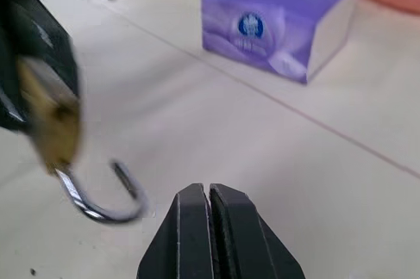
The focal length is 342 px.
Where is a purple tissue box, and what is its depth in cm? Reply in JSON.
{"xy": [279, 22], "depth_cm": 28.1}
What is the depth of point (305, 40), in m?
0.277
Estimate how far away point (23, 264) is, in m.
0.215
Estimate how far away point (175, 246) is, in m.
0.068
